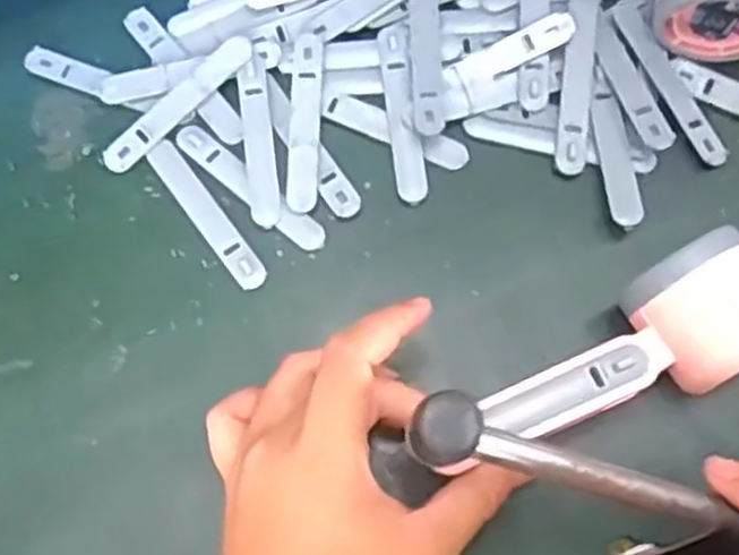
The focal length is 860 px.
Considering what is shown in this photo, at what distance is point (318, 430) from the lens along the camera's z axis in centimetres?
31.7

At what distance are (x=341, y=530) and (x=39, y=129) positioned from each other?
0.884ft

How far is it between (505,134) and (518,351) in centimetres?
11.0

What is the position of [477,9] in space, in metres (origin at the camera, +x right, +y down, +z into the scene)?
(0.056, -0.140, 0.454)

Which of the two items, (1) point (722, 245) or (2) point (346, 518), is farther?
(1) point (722, 245)

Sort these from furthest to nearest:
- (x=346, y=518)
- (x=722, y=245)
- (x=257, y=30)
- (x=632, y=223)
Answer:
(x=257, y=30), (x=632, y=223), (x=722, y=245), (x=346, y=518)

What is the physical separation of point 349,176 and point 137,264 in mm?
114

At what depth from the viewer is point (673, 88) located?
1.420 feet

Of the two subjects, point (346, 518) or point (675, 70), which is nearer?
point (346, 518)

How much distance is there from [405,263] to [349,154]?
6.2 cm

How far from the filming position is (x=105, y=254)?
42.5cm

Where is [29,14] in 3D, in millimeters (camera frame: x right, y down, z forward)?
(-187, -145, 467)

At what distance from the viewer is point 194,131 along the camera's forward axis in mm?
437

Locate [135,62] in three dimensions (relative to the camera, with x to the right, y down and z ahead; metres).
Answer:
(-0.124, -0.113, 0.451)

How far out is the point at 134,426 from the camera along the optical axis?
0.401 metres

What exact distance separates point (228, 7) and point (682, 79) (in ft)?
0.778

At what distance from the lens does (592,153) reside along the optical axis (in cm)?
42.7

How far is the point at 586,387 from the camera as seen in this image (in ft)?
1.162

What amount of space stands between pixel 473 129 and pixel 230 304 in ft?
0.490

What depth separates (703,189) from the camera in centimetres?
42.4

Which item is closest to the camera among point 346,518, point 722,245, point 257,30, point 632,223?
point 346,518

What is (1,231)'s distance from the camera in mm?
430

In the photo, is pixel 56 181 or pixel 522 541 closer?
pixel 522 541
